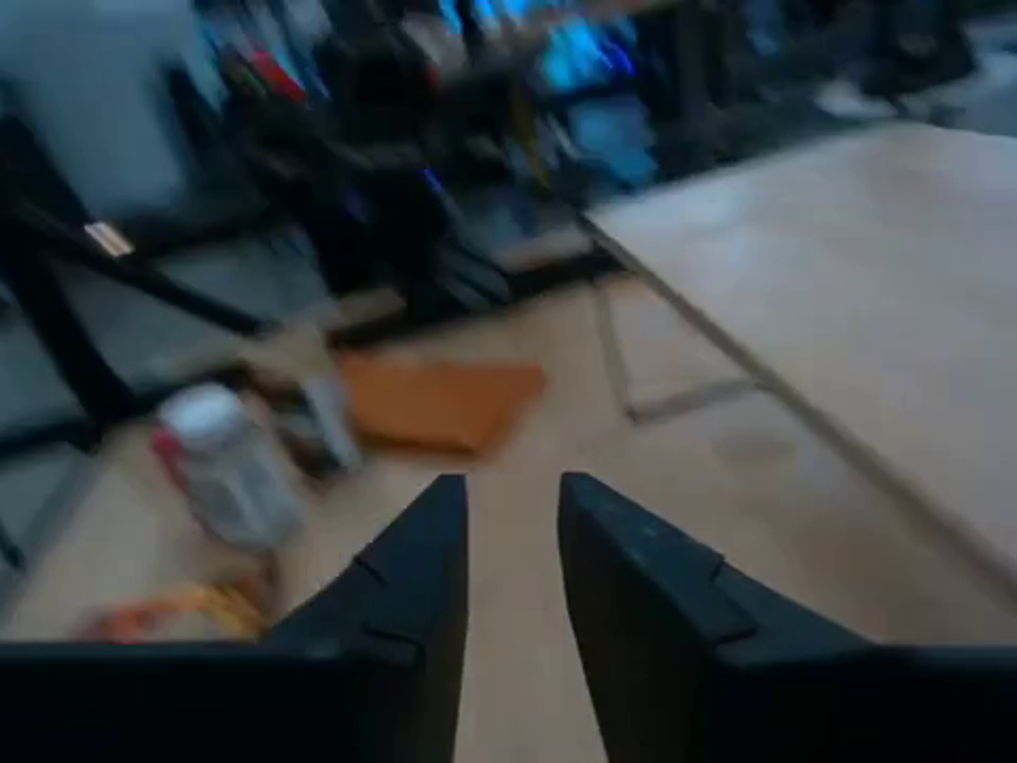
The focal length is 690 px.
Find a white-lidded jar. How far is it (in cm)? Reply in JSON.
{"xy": [232, 467], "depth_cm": 43.4}
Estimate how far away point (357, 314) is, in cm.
75.6
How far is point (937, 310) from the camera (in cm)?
22.5
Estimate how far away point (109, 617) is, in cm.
40.9
